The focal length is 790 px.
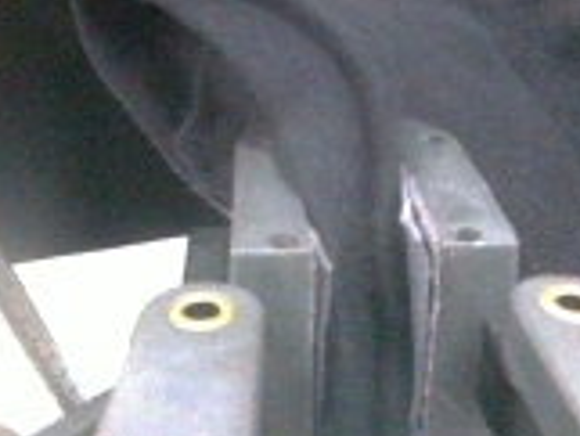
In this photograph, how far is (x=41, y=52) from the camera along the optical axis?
1.149m

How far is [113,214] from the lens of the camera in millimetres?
1345

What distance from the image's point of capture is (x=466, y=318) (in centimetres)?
8.5

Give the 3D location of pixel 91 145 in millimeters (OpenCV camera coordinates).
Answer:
(-321, -118, 1257)

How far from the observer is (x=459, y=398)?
8.8cm

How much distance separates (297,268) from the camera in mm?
85

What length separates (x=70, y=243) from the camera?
53.65 inches

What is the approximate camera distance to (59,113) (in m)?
1.212

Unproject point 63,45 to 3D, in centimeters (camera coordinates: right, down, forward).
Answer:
(-34.1, -26.0, 114.8)

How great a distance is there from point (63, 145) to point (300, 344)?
48.26 inches

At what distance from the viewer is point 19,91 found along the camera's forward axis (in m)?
1.179

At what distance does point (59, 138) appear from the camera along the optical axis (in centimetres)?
123.8

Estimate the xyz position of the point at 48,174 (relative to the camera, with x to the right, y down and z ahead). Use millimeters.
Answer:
(-396, -72, 1273)
